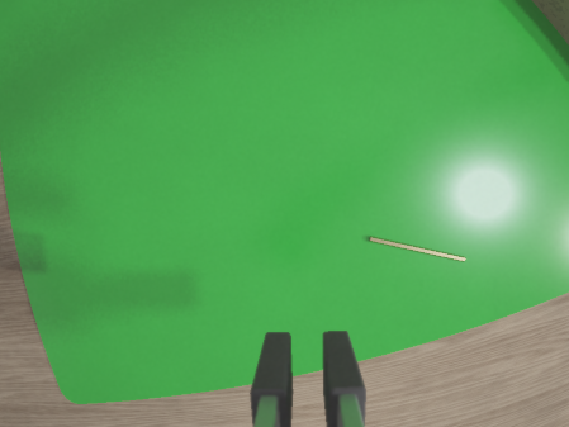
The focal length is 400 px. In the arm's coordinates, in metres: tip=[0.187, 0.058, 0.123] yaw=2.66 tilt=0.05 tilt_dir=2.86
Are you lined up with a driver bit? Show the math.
Driver bit: pixel (416, 248)
Spot straight below the gripper: (296, 284)
Error right in the image ~ 0.072 m
Error up in the image ~ 0.020 m
Image right, in the arm's axes = (cos(yaw), sin(yaw)) = (cos(2.66), sin(2.66)) = (-0.886, 0.463)
Image up, in the arm's axes = (-sin(yaw), cos(yaw)) = (-0.463, -0.886)
Move = error right * image right + error up * image up = 0.072 * (-0.886, 0.463) + 0.020 * (-0.463, -0.886) = (-0.073, 0.016) m
New position = tip + move = (0.187, 0.058) + (-0.073, 0.016) = (0.114, 0.074) m
Distance to move = sqrt((-0.073)**2 + 0.016**2) = 0.075 m
Lined up (within 0.02 m)? 0.075 >= 0.02, so no
